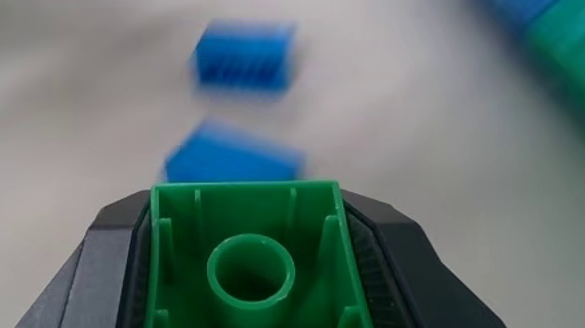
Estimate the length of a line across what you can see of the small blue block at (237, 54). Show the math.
Real size ≈ 3.4 cm
Edge pixels: (195, 52), (289, 58)
Size in the image = √((289 − 195)² + (58 − 52)²) = 94 px
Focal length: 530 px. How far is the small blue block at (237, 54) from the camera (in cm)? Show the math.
Depth = focal length × real size / size in the image = 530 × 3.4 / 94 = 19.2 cm
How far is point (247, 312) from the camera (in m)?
0.076
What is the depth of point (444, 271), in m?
0.067
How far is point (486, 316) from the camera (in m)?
0.061
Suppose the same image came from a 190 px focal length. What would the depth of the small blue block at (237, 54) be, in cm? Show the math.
Depth = focal length × real size / size in the image = 190 × 3.4 / 94 = 6.9 cm
